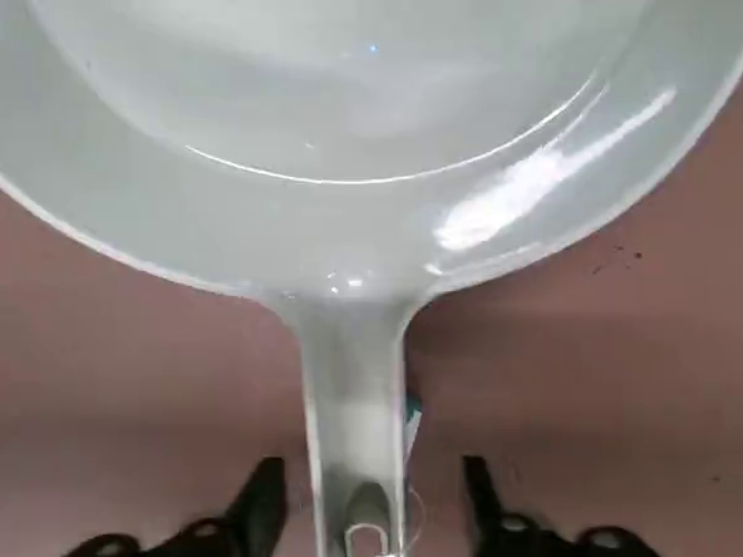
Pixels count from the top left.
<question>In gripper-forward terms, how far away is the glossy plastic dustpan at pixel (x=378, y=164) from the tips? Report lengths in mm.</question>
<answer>35</answer>
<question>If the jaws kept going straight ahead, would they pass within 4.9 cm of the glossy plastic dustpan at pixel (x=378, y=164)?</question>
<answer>No.</answer>
